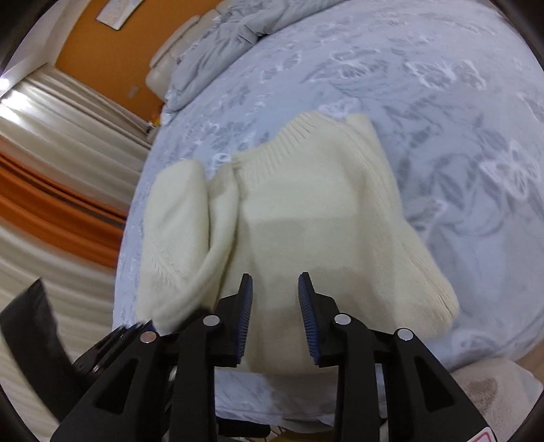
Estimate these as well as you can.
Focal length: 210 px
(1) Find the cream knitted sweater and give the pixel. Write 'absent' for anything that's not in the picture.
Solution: <306, 211>
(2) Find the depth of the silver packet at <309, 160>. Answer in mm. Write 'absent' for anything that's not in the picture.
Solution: absent
